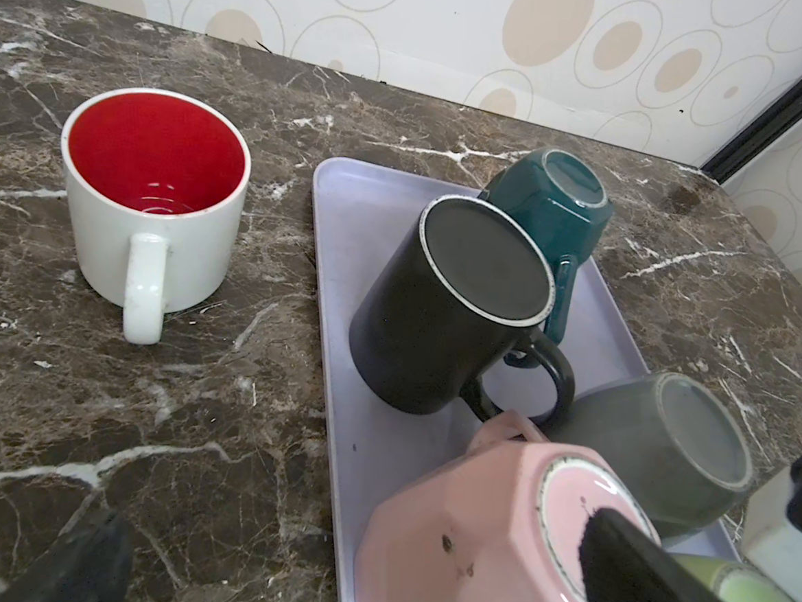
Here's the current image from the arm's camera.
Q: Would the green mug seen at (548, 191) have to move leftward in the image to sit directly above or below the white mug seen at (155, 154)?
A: Yes
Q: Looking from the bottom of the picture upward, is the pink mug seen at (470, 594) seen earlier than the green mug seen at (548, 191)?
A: Yes
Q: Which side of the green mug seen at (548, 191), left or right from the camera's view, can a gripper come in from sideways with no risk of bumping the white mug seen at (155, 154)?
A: Right
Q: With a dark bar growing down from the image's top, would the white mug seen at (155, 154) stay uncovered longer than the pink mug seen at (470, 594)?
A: No
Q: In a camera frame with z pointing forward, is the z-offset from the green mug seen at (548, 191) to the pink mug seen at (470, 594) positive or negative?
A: Negative
